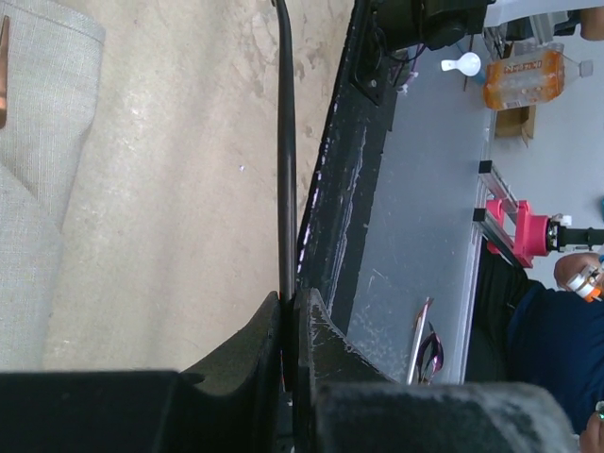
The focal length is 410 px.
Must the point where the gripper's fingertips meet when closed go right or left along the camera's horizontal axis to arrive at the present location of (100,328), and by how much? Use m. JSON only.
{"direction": "left", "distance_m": 0.135}

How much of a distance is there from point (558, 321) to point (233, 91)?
104.3cm

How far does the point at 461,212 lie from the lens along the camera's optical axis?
806 millimetres

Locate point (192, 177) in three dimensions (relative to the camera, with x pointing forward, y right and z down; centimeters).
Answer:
(33.5, -8.9, -4.0)

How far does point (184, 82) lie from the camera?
327 millimetres

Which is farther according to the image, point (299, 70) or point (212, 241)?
point (299, 70)

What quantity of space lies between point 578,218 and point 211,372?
2.811 meters

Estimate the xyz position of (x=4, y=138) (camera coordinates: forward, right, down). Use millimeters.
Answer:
(226, -162, -48)

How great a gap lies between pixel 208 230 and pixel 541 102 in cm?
79.8

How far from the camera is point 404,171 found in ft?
2.011

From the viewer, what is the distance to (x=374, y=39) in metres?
0.523

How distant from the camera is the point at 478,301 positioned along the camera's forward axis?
41.69 inches

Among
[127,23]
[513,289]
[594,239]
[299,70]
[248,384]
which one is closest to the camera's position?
[248,384]

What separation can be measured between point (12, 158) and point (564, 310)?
1197 mm

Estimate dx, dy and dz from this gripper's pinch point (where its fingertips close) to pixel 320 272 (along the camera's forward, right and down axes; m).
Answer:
(0.311, 0.023, 0.025)

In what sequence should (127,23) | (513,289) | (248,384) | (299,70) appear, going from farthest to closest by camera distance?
(513,289) > (299,70) > (127,23) > (248,384)

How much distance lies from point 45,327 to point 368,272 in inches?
14.97

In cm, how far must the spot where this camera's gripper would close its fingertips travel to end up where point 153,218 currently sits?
19.7

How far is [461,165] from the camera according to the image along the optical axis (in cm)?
80.3

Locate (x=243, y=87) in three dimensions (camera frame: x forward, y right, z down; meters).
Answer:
(0.374, -0.054, -0.127)

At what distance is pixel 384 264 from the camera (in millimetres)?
567

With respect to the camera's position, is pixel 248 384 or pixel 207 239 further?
pixel 207 239

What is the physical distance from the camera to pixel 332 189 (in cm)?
47.8

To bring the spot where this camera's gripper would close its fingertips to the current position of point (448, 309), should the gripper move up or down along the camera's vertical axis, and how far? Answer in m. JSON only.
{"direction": "down", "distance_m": 0.129}

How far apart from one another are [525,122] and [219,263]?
2.731 m

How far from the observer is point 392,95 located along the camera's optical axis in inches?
22.83

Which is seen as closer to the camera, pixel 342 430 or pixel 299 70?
pixel 342 430
